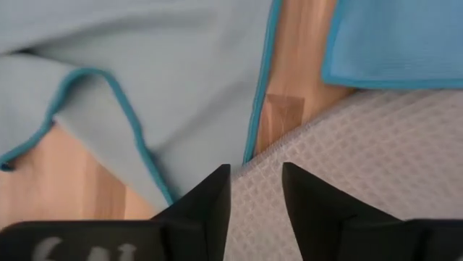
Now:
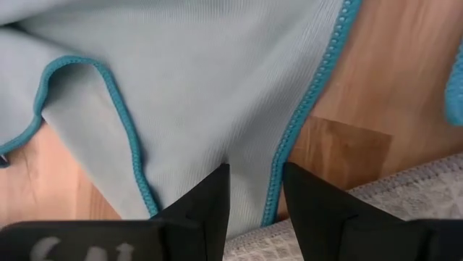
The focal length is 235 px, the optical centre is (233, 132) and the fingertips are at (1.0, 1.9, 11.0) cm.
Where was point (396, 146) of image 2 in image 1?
[307, 104]
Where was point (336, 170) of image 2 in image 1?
[276, 125]
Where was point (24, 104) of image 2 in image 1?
[35, 113]
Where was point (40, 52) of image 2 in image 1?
[54, 68]
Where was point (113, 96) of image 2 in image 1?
[118, 96]
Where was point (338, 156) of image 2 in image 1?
[276, 116]
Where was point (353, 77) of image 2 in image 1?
[282, 60]
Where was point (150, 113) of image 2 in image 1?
[146, 107]
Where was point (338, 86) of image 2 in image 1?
[276, 70]
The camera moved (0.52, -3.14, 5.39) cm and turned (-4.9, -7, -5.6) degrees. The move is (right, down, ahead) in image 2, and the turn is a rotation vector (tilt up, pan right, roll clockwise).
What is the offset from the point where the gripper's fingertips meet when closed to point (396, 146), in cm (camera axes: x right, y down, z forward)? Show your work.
Same point in image 1: (307, 104)
Lens distortion: small
Corrected for the turn = (307, 104) rotated by (4.9, 7, 5.6) degrees = (345, 91)
Parallax in y = 91 - 146 = -55 px
Pixels from centre = 91 - 132 = -41 px
Depth = (focal length × move down - pixels from centre × move ahead) / parallax = (235 × (-3.14) - (-41) × 5.39) / (-55) = (-737.9 - (-220.99)) / (-55) = -516.91 / (-55) = 9.4 cm
Right of the camera = (x - centre x) × depth / focal length = (396 - 233) × 9.4 / 235 = 6.5 cm
Down from the camera = (y - centre y) × depth / focal length = (146 - 132) × 9.4 / 235 = 0.6 cm
Offset = (right, down, depth) - fingertips = (6.5, 0.6, 9.4) - (1.0, 1.9, 11.0) = (5.5, -1.3, -1.6) cm
Between the fingers? no
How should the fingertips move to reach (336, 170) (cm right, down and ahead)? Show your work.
Same point in image 1: (276, 125)
Lens distortion: small
Corrected for the turn = (276, 125) rotated by (4.9, 7, 5.6) degrees = (308, 110)
Parallax in y = 110 - 170 = -60 px
Pixels from centre = 110 - 132 = -22 px
Depth = (focal length × move down - pixels from centre × move ahead) / parallax = (235 × (-3.14) - (-22) × 5.39) / (-60) = (-737.9 - (-118.58)) / (-60) = -619.32 / (-60) = 10.3 cm
Right of the camera = (x - centre x) × depth / focal length = (336 - 233) × 10.3 / 235 = 4.5 cm
Down from the camera = (y - centre y) × depth / focal length = (170 - 132) × 10.3 / 235 = 1.7 cm
Offset = (right, down, depth) - fingertips = (4.5, 1.7, 10.3) - (1.0, 1.9, 11.0) = (3.5, -0.2, -0.7) cm
Between the fingers? maybe
